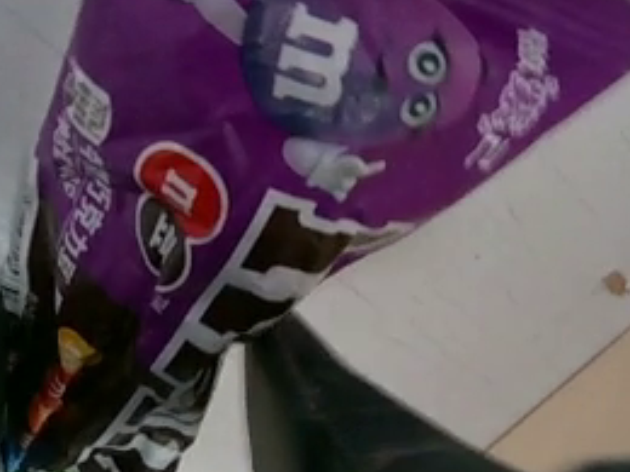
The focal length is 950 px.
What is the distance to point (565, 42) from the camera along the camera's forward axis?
0.09m

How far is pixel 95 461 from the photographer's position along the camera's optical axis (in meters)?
0.13

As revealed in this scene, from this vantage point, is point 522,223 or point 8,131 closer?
point 8,131

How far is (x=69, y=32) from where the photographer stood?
0.11 m

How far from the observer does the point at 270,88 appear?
8.7 centimetres

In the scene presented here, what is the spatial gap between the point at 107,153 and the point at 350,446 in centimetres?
3.9

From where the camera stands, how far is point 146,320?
4.33 inches

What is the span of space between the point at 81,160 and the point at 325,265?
1.14 inches

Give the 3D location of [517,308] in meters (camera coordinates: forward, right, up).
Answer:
(0.168, 0.033, -0.012)

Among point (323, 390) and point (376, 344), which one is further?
point (376, 344)

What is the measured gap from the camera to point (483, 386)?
0.599ft

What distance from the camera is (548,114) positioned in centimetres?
9.5

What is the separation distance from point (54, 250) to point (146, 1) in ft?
0.13

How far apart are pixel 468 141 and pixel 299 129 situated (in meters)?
0.02

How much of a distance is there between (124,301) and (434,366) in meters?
0.08

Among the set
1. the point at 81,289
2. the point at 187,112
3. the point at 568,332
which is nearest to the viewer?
the point at 187,112

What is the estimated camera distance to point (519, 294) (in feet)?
0.54

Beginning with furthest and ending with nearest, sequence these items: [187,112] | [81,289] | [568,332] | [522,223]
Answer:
[568,332] > [522,223] > [81,289] > [187,112]

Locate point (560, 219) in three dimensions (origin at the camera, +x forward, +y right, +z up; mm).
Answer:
(155, 37, 3)

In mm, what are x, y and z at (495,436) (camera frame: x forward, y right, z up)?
(196, 34, -39)

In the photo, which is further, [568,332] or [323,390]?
[568,332]

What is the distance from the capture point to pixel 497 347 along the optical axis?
0.573ft
